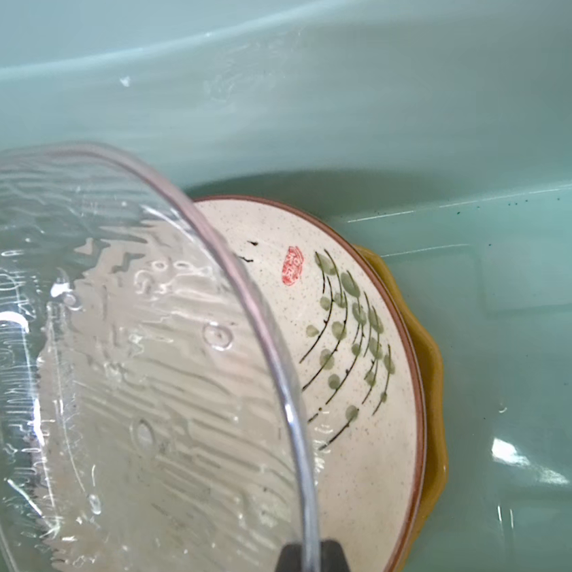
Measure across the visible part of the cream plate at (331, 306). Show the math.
Physical span: about 12.7 cm
Opposite edges: (277, 204), (408, 547)
Span in the image = sqrt((408 - 277)^2 + (547 - 204)^2) = 367 px
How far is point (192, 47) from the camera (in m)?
0.13
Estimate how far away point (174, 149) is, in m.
0.18
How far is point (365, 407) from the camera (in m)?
0.18
